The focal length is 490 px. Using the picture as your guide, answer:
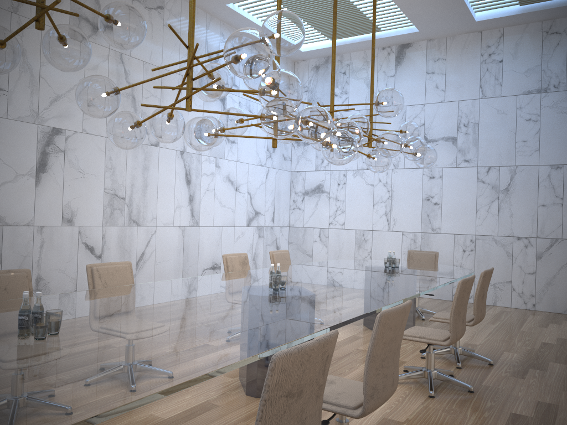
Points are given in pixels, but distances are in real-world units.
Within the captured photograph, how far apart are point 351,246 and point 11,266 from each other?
6448mm

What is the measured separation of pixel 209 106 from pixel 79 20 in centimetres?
271

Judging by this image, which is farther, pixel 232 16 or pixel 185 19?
pixel 232 16

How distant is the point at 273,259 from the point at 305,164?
4.64m

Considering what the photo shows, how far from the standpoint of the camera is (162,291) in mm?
3886

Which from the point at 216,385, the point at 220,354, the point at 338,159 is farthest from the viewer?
the point at 216,385

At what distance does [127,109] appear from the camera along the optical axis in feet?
23.6

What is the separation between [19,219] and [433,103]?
290 inches

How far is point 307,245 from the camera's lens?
1085 cm

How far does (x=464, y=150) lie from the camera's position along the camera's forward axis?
29.9 feet

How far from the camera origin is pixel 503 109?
8780 mm

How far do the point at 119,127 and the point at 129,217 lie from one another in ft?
13.2

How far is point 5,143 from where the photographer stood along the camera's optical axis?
5.71m

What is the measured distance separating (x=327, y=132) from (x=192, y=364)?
6.81ft

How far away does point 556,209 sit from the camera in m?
8.30

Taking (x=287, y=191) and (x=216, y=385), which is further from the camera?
(x=287, y=191)

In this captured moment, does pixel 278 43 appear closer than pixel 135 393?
No

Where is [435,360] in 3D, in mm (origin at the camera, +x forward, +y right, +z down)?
(5178, 1603, 1562)

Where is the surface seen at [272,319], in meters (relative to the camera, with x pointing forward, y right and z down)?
(2.97, -0.07, 0.65)

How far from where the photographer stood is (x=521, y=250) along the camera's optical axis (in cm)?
857

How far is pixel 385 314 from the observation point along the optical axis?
99.3 inches

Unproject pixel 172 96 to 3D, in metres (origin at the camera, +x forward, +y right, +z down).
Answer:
(7.95, -1.80, -1.88)

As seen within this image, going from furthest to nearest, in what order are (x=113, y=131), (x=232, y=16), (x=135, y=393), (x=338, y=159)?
(x=232, y=16), (x=338, y=159), (x=113, y=131), (x=135, y=393)
